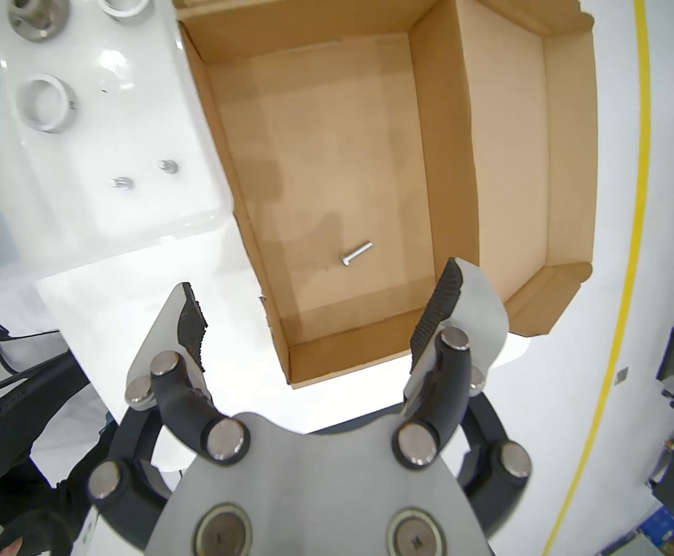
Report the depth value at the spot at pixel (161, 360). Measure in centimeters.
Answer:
7.9
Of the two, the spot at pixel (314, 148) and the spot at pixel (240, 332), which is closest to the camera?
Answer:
spot at pixel (314, 148)
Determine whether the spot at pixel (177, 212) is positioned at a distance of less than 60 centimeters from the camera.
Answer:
Yep
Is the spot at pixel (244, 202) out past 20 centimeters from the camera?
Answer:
Yep
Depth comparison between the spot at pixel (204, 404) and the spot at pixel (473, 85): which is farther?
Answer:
spot at pixel (473, 85)
